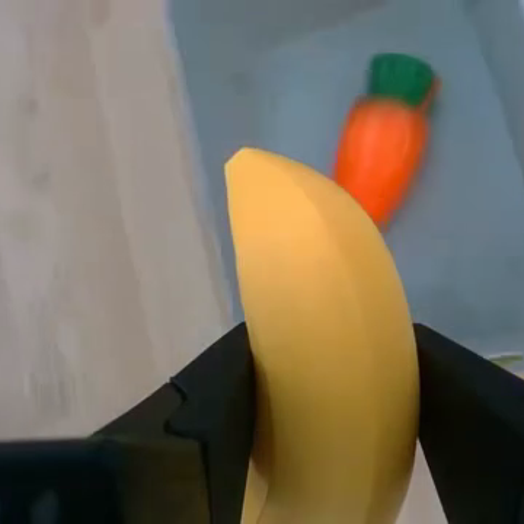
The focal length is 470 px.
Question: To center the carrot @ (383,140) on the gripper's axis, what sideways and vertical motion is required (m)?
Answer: You'd move 0.027 meters to the right and 0.037 meters up.

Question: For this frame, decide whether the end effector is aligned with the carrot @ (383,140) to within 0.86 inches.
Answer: no

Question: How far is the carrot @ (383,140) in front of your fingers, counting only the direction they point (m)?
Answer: The carrot @ (383,140): 0.112 meters.

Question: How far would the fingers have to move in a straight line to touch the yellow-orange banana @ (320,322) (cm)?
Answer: Looks like 3.3 centimeters.

